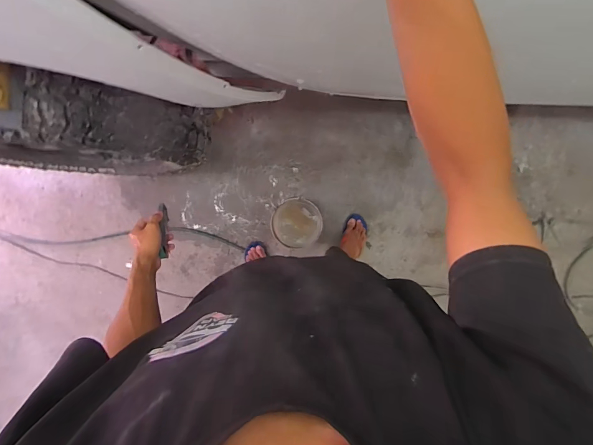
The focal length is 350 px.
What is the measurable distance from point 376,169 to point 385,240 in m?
0.320

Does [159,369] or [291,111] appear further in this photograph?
[291,111]

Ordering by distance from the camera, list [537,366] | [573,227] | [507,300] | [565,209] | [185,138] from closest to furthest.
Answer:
[537,366]
[507,300]
[185,138]
[573,227]
[565,209]

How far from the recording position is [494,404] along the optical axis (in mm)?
216

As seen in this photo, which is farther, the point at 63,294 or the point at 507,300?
the point at 63,294

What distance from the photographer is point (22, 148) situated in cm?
124.3

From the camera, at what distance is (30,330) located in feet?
5.761

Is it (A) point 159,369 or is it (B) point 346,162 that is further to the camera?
(B) point 346,162

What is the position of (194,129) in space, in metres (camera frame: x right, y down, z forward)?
(-0.311, -0.281, 1.068)

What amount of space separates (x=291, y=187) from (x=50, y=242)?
116.7 cm

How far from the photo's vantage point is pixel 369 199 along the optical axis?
158.7 centimetres

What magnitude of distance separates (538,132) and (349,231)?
0.937m

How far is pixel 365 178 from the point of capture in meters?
1.581

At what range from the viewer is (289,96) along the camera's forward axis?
153.4 centimetres

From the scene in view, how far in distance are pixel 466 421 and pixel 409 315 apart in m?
0.108

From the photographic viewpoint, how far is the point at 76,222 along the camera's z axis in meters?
1.656

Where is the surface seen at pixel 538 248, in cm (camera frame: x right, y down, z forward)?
(19.1, 2.0, 27.7)

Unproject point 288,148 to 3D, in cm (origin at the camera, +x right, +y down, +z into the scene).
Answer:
(-3.8, -33.7, 159.4)

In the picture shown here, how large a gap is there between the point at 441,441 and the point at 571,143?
5.926ft

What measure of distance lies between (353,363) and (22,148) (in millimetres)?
1458

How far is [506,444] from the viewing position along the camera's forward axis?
20.3 cm

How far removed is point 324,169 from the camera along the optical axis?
1.597 meters

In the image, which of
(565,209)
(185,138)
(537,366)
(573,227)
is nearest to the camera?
(537,366)
